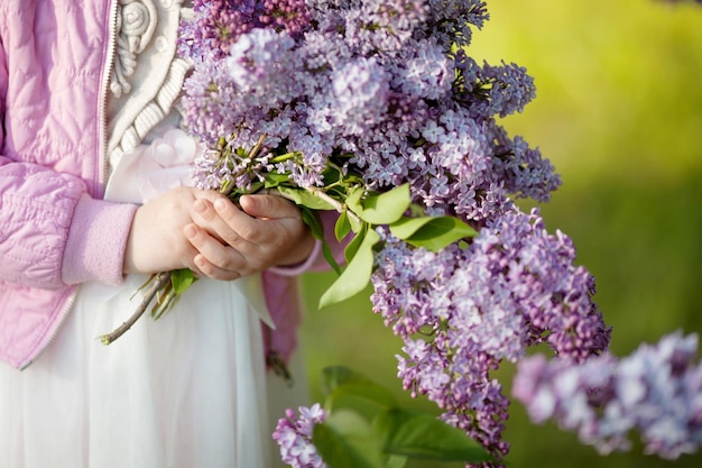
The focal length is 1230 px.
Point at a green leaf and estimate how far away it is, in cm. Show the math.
Location: (425, 438)
Edge pixels: (373, 423), (491, 457)
Apparent size = √((491 − 373)² + (457 − 423)²) = 123 px
Physical size ≈ 7.7 cm
Distance = focal length × physical size ÷ apparent size = 1230 × 7.7 ÷ 123 = 77.0 cm
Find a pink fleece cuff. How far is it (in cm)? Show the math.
Location: (97, 241)
Edge pixels: (84, 282), (110, 202)
Apparent size = √((110 − 84)² + (282 − 202)²) = 84 px
Physical size ≈ 6.6 cm
Distance = focal length × physical size ÷ apparent size = 1230 × 6.6 ÷ 84 = 96.6 cm
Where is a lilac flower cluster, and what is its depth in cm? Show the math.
Location: (483, 315)
Edge pixels: (398, 356), (582, 268)
Apparent size = √((582 − 398)² + (356 − 268)²) = 204 px
Physical size ≈ 13.5 cm
Distance = focal length × physical size ÷ apparent size = 1230 × 13.5 ÷ 204 = 81.4 cm
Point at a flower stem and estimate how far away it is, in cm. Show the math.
Location: (139, 310)
Edge pixels: (107, 343), (169, 272)
Apparent size = √((169 − 107)² + (343 − 272)²) = 94 px
Physical size ≈ 7.5 cm
Distance = focal length × physical size ÷ apparent size = 1230 × 7.5 ÷ 94 = 98.1 cm
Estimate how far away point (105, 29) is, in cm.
96.6
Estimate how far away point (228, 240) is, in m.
0.95
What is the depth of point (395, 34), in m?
0.84
